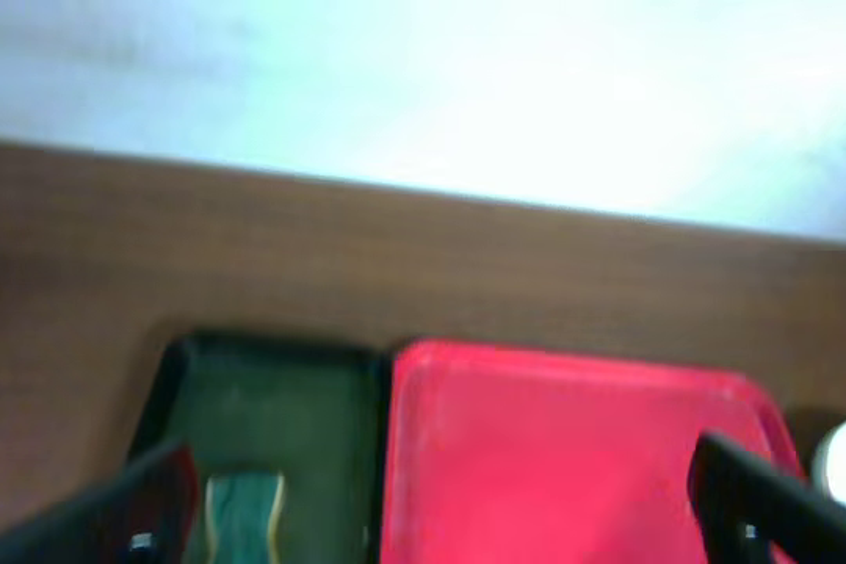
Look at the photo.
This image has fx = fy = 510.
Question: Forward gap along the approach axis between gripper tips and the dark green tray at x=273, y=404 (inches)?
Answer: approx. 10.9 inches

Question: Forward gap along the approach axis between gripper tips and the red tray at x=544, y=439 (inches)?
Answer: approx. 11.5 inches

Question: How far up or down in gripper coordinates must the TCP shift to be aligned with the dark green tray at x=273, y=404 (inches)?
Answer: down: 8.5 inches

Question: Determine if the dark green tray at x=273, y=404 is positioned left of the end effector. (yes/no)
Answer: yes

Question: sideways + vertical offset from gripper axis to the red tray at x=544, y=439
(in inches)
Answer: right: 3.6 inches and down: 10.6 inches

